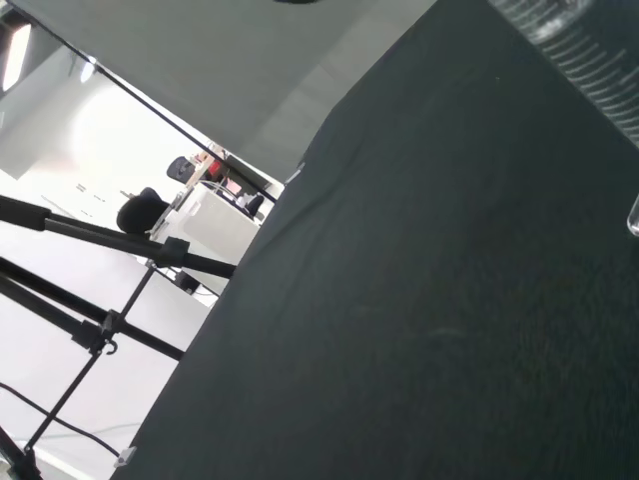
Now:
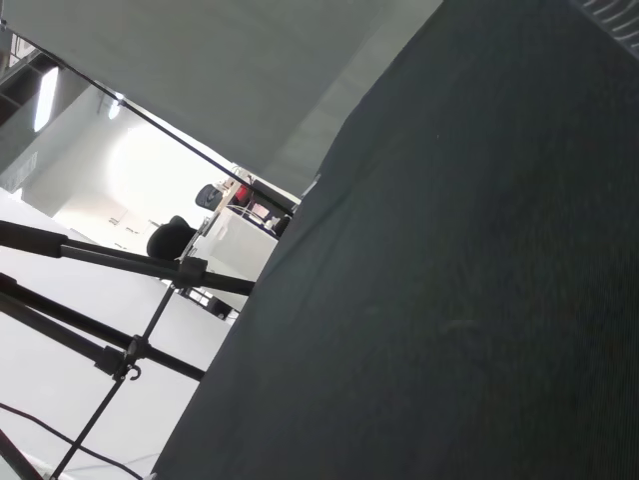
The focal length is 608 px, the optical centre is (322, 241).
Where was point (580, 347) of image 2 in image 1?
[554, 363]
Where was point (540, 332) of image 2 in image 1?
[519, 346]
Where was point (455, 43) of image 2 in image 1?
[446, 52]
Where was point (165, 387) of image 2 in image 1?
[130, 359]
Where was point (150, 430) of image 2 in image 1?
[114, 401]
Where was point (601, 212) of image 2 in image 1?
[577, 245]
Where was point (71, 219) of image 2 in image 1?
[38, 184]
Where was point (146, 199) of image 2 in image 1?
[115, 167]
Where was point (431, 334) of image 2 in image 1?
[420, 338]
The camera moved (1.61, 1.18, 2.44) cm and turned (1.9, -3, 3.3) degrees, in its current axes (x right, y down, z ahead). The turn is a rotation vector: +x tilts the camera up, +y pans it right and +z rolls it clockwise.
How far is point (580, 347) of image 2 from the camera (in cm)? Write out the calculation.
Same point in image 1: (554, 363)
Lens distortion: small
Corrected for the turn = (554, 363) rotated by (-1.9, 3, -3.3) degrees = (601, 372)
Disparity in y = 372 - 347 = 25 px
Pixels from centre = 372 - 241 = 131 px
Depth = (focal length * move down - pixels from centre * move ahead) / disparity = (608 * 1.18 - 131 * 2.44) / 25 = (717.44 - 319.64) / 25 = 397.8 / 25 = 15.9 cm
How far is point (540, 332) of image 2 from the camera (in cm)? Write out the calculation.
Same point in image 1: (519, 346)
Lens distortion: small
Corrected for the turn = (519, 346) rotated by (-1.9, 3, -3.3) degrees = (563, 356)
Disparity in y = 356 - 332 = 24 px
Pixels from centre = 356 - 241 = 115 px
Depth = (focal length * move down - pixels from centre * move ahead) / disparity = (608 * 1.18 - 115 * 2.44) / 24 = (717.44 - 280.6) / 24 = 436.84 / 24 = 18.2 cm
